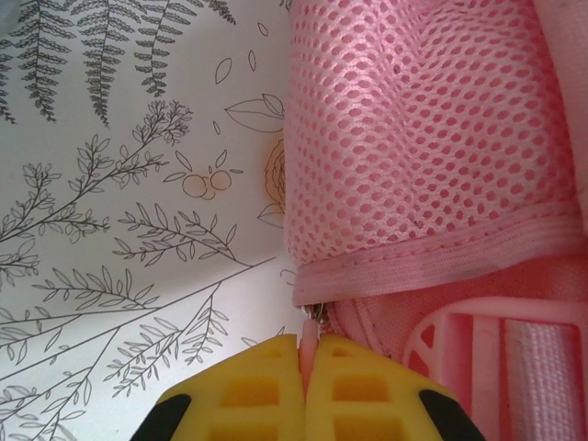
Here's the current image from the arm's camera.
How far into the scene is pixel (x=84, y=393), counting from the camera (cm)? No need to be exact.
13 centimetres
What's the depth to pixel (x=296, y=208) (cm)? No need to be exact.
10 centimetres
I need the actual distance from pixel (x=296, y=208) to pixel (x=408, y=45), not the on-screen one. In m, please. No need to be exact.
0.05 metres
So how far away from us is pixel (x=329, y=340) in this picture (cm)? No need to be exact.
9 centimetres
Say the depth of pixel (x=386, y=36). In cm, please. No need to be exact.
9 centimetres
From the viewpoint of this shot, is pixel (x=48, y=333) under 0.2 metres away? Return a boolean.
true
